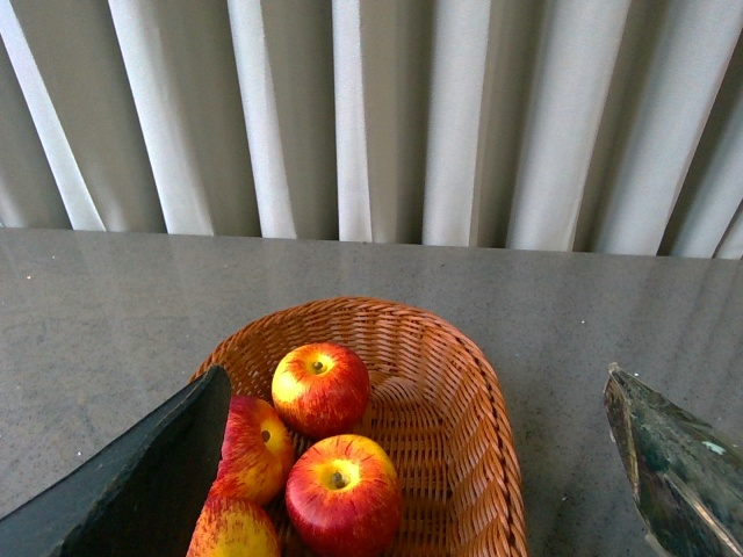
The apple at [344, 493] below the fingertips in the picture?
Yes.
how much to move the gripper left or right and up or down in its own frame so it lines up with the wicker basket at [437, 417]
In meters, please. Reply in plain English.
The alignment correction needed for the wicker basket at [437, 417] in the end effector's frame is 0.047m right and 0.218m down.
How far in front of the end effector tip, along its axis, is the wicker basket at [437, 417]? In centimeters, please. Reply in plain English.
Projected onto the approach axis, the distance from the fingertips to the wicker basket at [437, 417] comes to 20.1cm.
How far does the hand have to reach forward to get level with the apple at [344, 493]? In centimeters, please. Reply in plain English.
The remaining forward travel before the fingers are even with the apple at [344, 493] is 8.8cm.
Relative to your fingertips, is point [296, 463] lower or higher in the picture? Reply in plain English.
Point [296, 463] is lower in the picture.
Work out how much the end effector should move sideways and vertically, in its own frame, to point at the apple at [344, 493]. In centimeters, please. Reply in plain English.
The alignment correction needed for the apple at [344, 493] in the tool frame is 2.3cm left and 16.1cm down.
